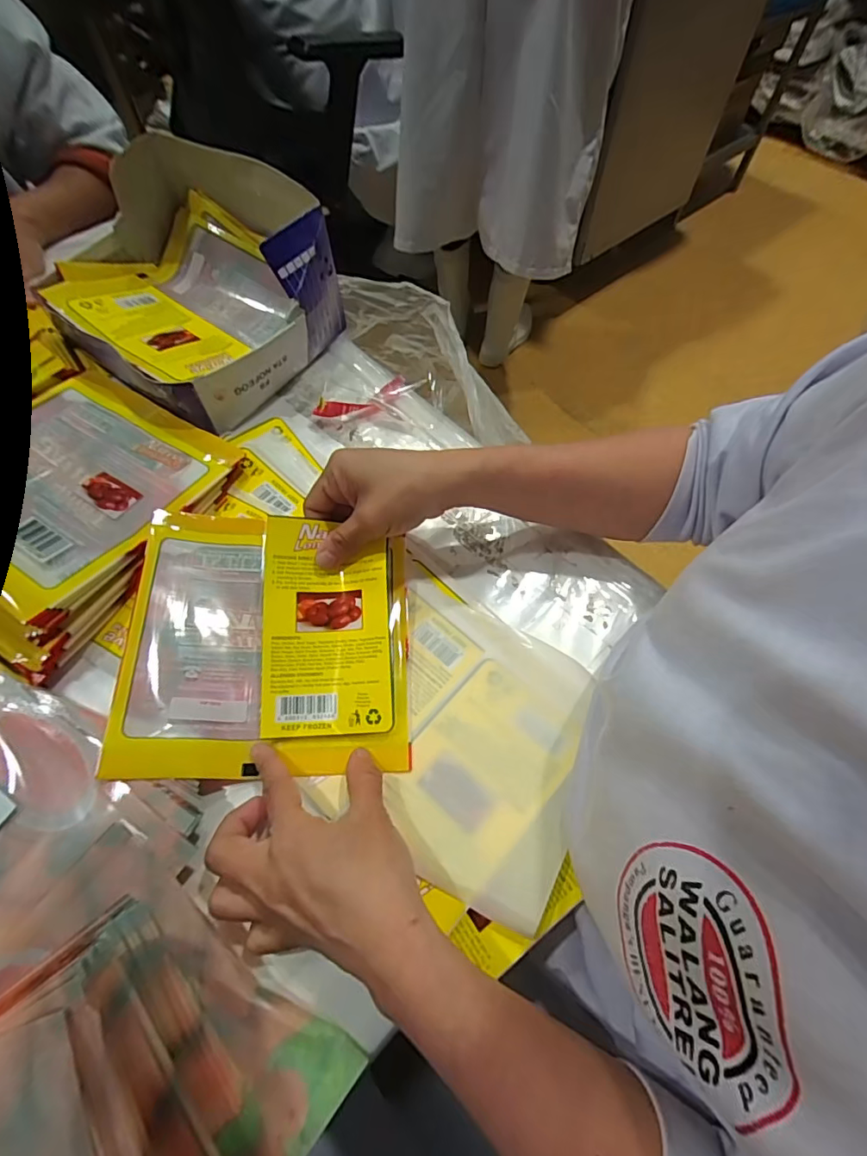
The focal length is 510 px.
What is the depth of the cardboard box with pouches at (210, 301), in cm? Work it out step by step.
Endpoints: (115, 196), (345, 328)
Actual span ≈ 22.6 cm
Span in pixels = √((345 − 115)² + (328 − 196)²) = 265 px
Depth = focal length × actual span ÷ span in pixels = 510 × 22.6 ÷ 265 = 43.5 cm
